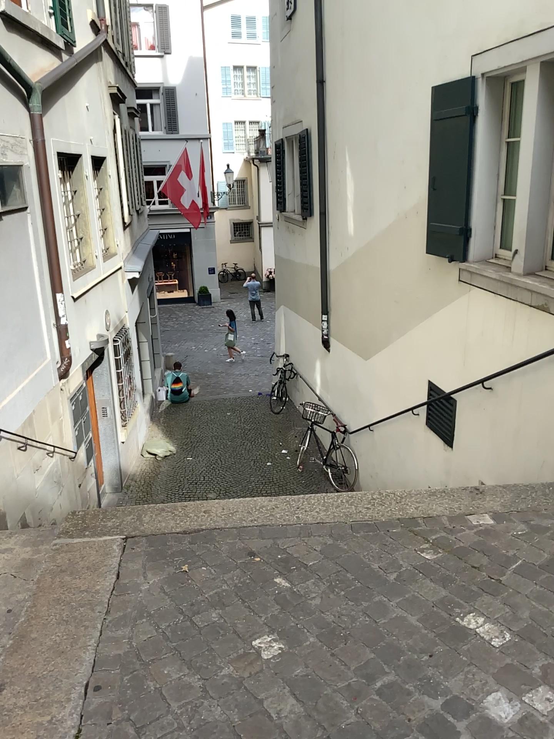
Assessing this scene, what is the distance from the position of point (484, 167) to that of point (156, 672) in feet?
12.7

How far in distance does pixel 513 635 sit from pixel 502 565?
412 mm

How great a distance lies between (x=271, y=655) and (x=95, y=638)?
63 centimetres

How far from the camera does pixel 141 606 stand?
233 centimetres

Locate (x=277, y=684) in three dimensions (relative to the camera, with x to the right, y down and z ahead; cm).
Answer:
(0, 101, 192)

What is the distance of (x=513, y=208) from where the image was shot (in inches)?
170

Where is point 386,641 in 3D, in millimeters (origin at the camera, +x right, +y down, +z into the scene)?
(377, 950, 2088)

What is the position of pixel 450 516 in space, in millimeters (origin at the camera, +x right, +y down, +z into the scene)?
(820, 730, 2887)

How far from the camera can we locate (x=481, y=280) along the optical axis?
14.9 ft

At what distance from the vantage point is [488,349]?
4.61 metres

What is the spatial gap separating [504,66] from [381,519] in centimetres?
316

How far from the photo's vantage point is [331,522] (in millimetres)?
2871

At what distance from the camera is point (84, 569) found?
256 cm

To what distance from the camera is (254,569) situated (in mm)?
2545

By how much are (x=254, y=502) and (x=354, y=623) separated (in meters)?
1.02

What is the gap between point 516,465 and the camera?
4570 mm

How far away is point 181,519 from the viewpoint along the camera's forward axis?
2.96 m

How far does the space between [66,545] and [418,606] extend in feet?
5.10
